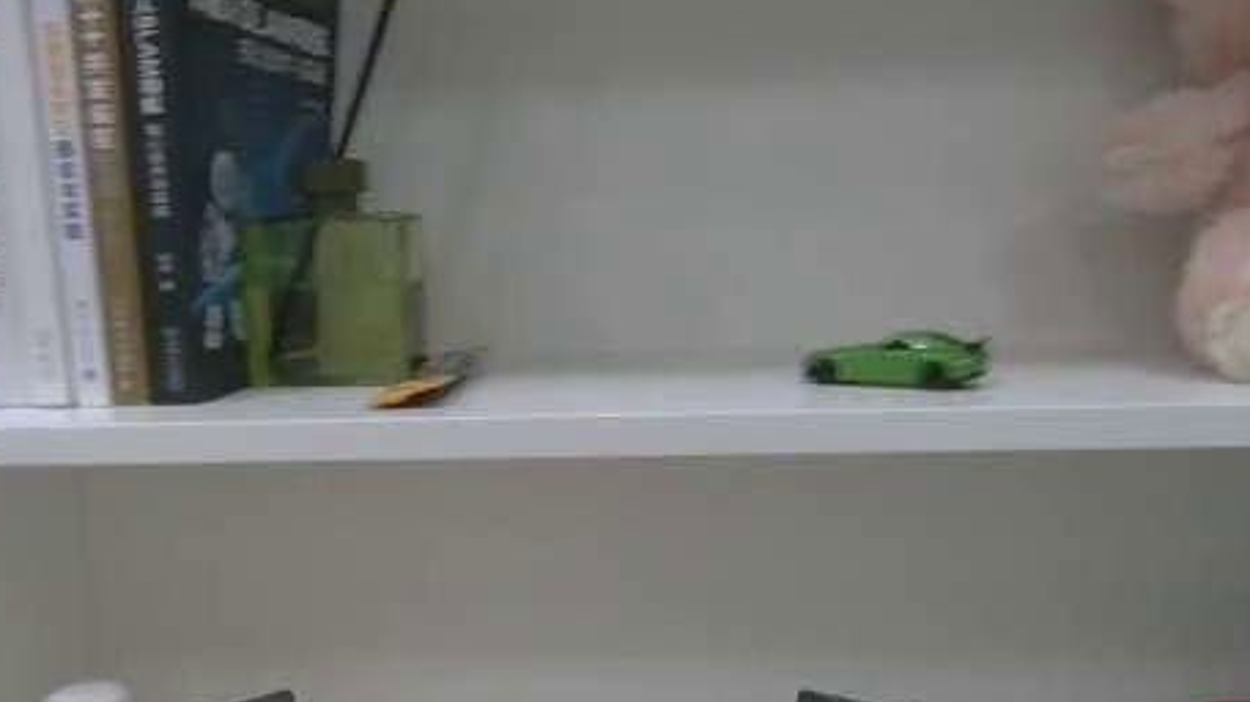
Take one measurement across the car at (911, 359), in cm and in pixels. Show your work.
Real size ~ 7.8 cm
Edges: (810, 354), (988, 363)
Apparent size = sqrt((988 - 810)**2 + (363 - 354)**2) = 178 px
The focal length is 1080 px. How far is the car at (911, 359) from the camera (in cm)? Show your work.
Depth = focal length * real size / apparent size = 1080 * 7.8 / 178 = 47.3 cm
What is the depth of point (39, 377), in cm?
52.4
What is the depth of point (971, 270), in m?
0.650
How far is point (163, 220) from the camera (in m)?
0.502
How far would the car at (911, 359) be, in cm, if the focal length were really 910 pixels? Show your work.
Depth = focal length * real size / apparent size = 910 * 7.8 / 178 = 39.9 cm
